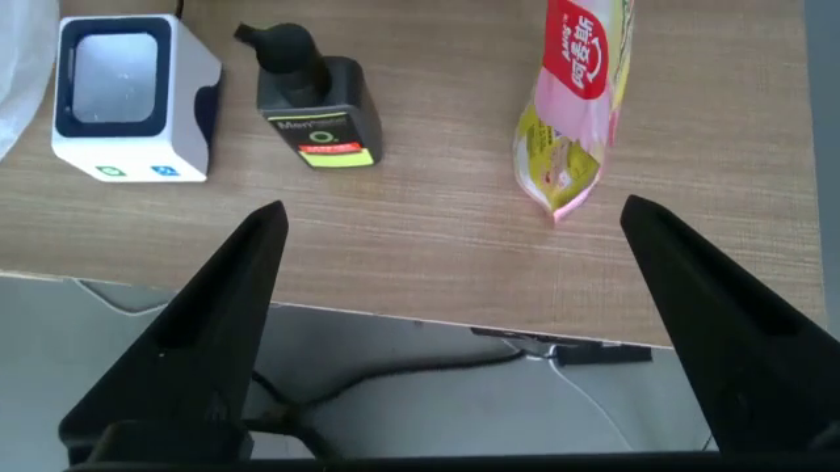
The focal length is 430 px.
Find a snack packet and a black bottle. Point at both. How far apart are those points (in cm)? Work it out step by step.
Snack packet: pixel (570, 116), depth ≈ 25.9 cm
Black bottle: pixel (313, 96), depth ≈ 25.3 cm
Offset in the image plane ≈ 15.5 cm
Depth offset = 25.9 − 25.3 = 0.6 cm
Straight-line distance = √(offset in the image plane² + depth offset²) = √(15.5² + 0.6²) = 15.5 cm
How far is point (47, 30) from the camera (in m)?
0.387
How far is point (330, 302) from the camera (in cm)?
34.1
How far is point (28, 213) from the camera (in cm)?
36.1
